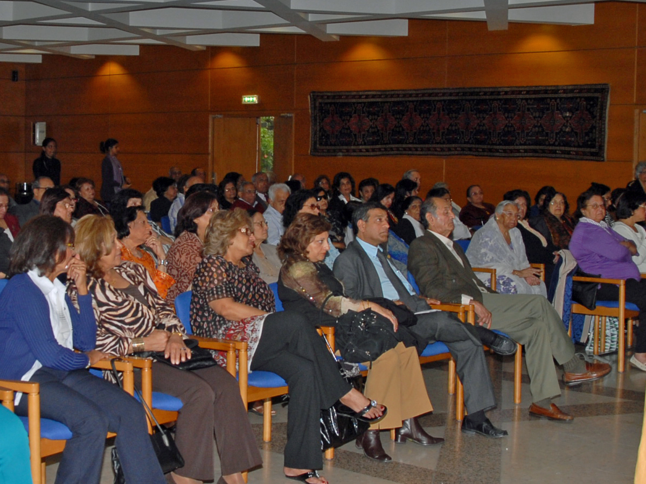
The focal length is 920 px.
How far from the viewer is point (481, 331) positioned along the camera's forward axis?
16.4ft

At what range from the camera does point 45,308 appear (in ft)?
10.9

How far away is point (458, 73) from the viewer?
1195 cm

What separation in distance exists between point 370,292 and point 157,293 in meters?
1.31

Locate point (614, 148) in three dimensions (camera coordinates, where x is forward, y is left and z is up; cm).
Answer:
(1073, -346, 111)

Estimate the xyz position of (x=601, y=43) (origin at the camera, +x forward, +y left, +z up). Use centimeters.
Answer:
(1076, -329, 235)

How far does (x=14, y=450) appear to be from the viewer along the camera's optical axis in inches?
119

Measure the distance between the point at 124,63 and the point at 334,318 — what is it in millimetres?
12030

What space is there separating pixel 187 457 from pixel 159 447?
0.28 meters

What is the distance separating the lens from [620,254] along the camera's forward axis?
249 inches

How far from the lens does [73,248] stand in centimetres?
353

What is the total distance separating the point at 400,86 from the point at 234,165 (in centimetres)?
318

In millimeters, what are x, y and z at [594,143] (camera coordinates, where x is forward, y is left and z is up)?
(10804, -3241, 1178)

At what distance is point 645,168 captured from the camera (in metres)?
9.25

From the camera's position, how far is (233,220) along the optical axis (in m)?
4.13

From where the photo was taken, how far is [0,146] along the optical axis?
17.2 meters

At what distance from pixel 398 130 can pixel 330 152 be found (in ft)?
3.76

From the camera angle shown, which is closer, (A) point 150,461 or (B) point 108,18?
(A) point 150,461

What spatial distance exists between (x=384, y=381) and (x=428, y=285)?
3.51ft

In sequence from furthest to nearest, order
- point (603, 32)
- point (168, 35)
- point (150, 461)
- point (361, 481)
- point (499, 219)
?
point (168, 35) > point (603, 32) > point (499, 219) > point (361, 481) > point (150, 461)

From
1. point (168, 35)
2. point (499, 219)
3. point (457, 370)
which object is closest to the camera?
point (457, 370)

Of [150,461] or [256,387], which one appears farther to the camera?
[256,387]

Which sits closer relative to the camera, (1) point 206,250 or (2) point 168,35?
(1) point 206,250
